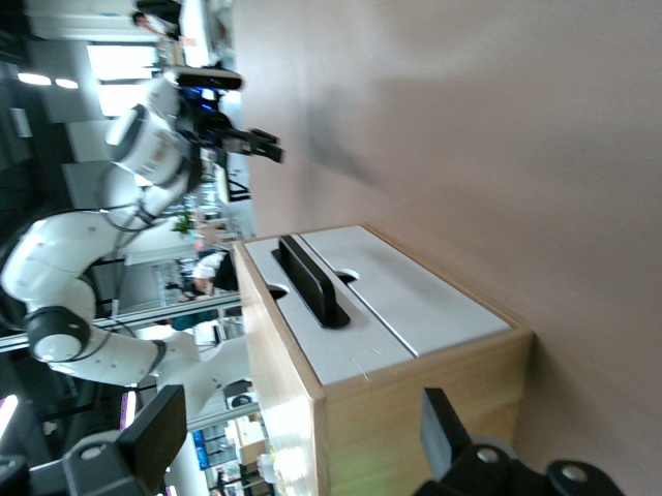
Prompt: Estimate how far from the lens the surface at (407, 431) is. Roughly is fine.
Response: Along the camera's viewing axis, the surface at (407, 431) is 33 centimetres out.

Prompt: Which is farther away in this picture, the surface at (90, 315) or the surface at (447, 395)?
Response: Of the surface at (90, 315) and the surface at (447, 395), the one sitting further away is the surface at (90, 315).

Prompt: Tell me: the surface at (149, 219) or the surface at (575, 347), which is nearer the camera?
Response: From the camera's viewpoint, the closer of the surface at (149, 219) and the surface at (575, 347) is the surface at (575, 347).

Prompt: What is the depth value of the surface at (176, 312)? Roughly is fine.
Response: In camera coordinates, the surface at (176, 312) has a depth of 173 centimetres.

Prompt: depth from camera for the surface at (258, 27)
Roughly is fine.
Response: The image puts the surface at (258, 27) at a depth of 105 centimetres.

